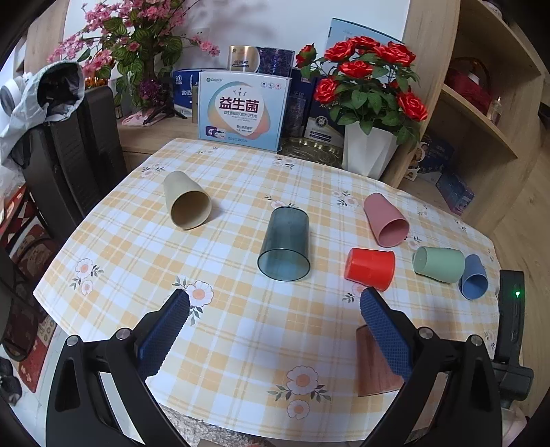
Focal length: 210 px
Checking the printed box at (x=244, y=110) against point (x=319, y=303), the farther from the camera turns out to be the printed box at (x=244, y=110).
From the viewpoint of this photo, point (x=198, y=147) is 531 mm away.
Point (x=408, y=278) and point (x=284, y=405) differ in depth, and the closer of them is point (x=284, y=405).
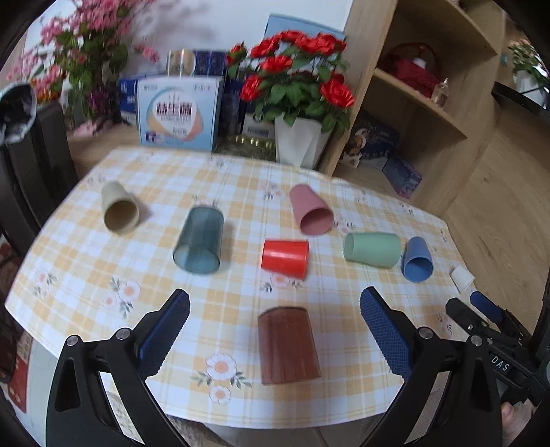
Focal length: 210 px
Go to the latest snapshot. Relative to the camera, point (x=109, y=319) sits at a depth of 211 mm.
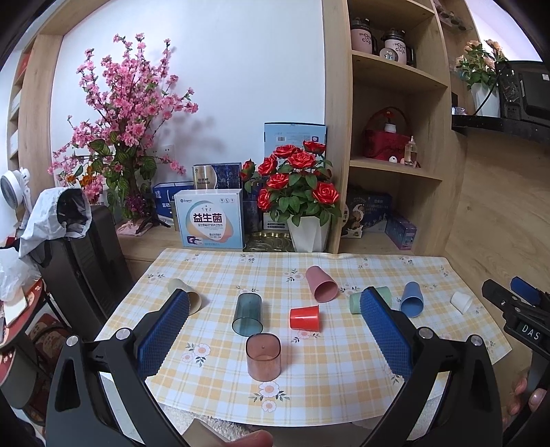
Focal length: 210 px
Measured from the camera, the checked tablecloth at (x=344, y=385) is 316 mm away.
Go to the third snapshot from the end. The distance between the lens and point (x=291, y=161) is 539 mm.
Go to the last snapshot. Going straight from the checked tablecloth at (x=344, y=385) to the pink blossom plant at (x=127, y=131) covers 1113 mm.
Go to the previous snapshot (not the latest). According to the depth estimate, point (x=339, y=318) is 302 mm from the camera.
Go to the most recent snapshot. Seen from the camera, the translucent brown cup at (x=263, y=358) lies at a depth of 320 mm.
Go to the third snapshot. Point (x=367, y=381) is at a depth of 317 mm.
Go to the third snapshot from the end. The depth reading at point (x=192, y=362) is 195 mm.
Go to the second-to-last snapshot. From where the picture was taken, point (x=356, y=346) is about 271 mm away.
